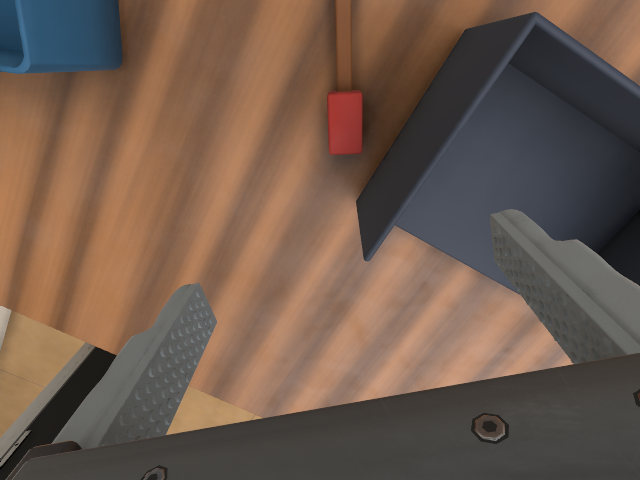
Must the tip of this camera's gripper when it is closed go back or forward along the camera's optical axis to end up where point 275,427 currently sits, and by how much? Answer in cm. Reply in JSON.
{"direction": "back", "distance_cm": 8.9}

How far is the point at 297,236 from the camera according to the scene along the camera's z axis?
0.310 m

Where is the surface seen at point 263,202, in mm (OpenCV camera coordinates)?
(-43, -28, 300)

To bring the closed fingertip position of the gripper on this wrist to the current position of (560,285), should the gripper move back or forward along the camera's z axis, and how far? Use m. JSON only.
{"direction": "back", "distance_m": 0.057}

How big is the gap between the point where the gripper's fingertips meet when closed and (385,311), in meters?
0.196

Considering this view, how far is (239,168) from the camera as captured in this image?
29.0 centimetres

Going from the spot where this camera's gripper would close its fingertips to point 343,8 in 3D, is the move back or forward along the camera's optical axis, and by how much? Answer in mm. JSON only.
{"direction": "forward", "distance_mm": 84}

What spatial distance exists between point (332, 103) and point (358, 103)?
0.053ft

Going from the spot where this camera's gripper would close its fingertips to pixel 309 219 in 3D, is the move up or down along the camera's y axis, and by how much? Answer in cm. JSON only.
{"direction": "up", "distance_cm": 2.8}

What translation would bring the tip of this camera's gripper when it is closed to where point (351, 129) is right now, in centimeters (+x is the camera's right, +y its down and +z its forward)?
(1.1, -8.2, 10.0)

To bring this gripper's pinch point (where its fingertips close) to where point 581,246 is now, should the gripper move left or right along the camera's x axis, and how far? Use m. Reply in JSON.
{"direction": "right", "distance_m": 0.061}

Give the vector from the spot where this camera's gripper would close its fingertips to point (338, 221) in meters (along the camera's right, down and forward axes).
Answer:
(0.005, -0.026, 0.152)

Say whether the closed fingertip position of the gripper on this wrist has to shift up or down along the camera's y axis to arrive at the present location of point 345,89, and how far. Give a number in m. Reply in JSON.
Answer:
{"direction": "up", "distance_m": 0.109}

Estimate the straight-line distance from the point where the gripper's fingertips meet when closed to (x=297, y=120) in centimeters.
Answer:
15.7

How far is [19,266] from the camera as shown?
13.04 inches

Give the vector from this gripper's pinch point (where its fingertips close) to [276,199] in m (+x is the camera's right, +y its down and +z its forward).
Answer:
(-0.041, -0.043, 0.146)

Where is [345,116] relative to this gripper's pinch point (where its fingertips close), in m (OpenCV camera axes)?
(0.007, -0.090, 0.097)

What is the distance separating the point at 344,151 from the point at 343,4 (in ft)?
0.279

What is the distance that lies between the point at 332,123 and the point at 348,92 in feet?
0.069

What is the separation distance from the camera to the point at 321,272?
12.70 inches
